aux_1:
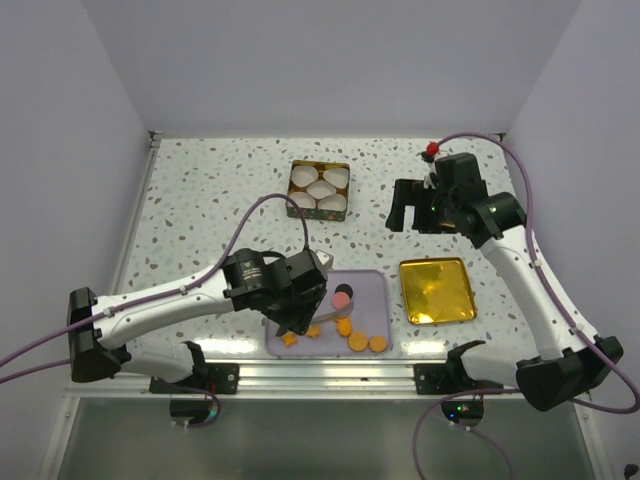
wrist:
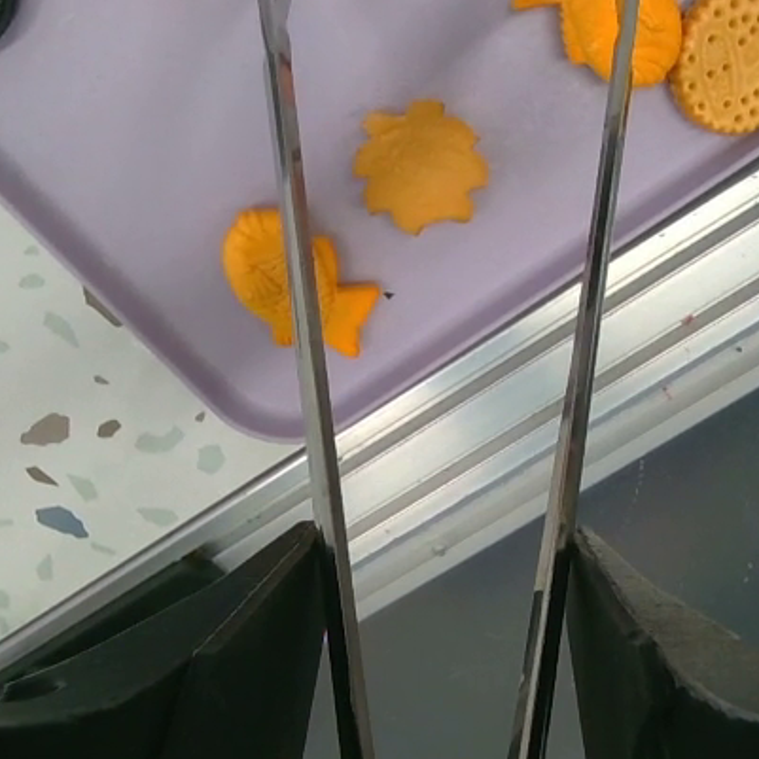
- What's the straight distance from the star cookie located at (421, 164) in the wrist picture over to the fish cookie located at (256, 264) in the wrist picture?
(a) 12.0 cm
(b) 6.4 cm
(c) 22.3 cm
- (b) 6.4 cm
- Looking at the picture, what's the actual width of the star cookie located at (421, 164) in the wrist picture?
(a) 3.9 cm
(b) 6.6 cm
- (a) 3.9 cm
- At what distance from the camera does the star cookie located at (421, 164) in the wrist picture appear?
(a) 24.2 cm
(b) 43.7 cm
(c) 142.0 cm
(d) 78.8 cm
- (a) 24.2 cm
